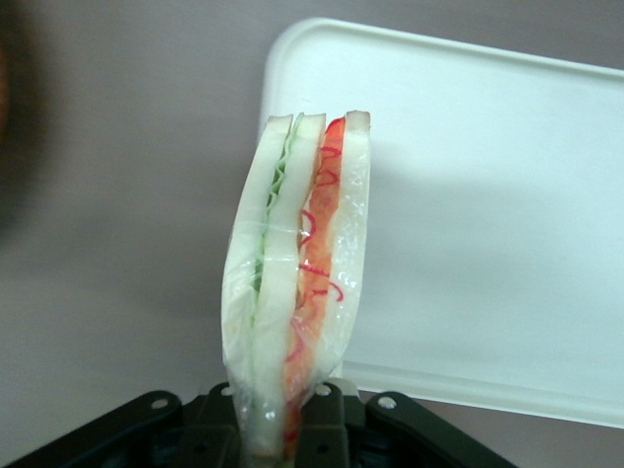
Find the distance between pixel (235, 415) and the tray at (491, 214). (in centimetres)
23.6 centimetres
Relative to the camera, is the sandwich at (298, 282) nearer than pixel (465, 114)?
yes
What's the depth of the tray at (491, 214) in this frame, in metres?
0.275 metres
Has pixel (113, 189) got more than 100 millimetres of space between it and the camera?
yes
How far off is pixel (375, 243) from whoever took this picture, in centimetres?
28.7 centimetres
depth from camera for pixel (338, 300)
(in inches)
4.9 inches
